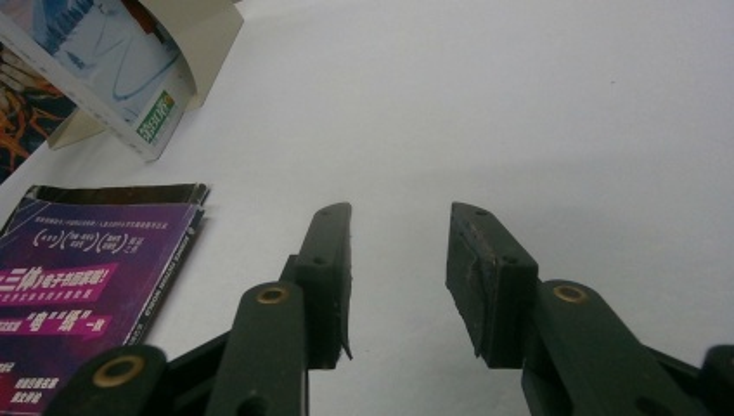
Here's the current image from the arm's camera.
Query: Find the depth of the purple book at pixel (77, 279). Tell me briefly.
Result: About 224 mm from the camera.
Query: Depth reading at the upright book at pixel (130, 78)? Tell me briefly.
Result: Close to 275 mm.
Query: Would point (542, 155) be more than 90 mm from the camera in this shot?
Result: Yes
